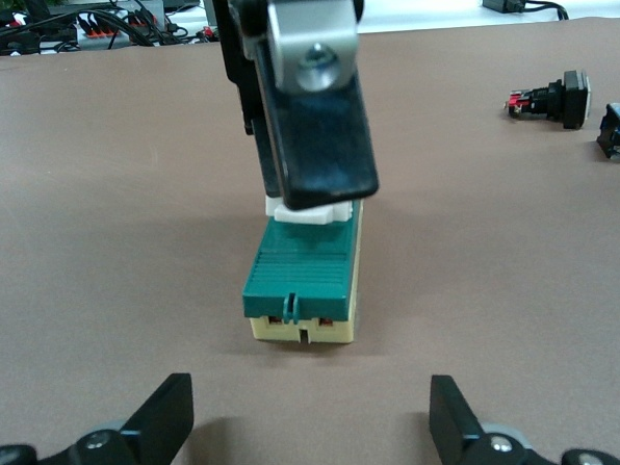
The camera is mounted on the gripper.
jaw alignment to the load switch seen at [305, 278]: 0 cm left and 5 cm up
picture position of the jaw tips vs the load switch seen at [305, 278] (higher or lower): lower
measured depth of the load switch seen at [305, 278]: 17 cm
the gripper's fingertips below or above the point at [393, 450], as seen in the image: above
